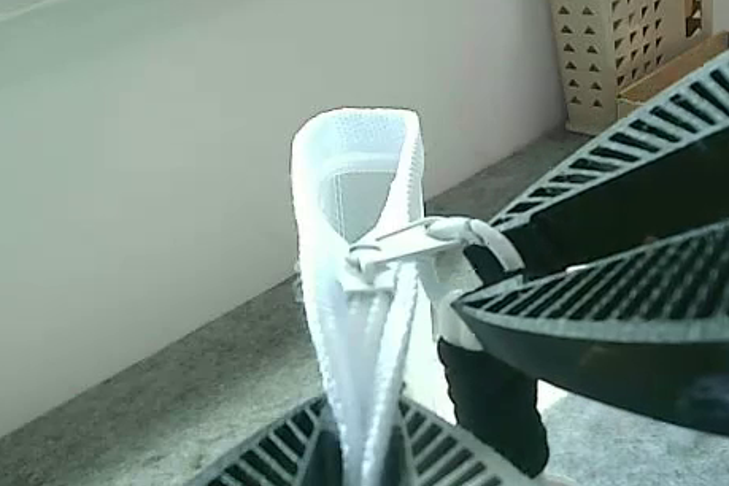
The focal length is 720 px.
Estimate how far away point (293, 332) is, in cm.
50.1
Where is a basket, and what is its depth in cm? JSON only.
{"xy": [629, 2], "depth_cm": 62.1}
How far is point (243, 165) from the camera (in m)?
0.524
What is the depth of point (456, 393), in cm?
14.7
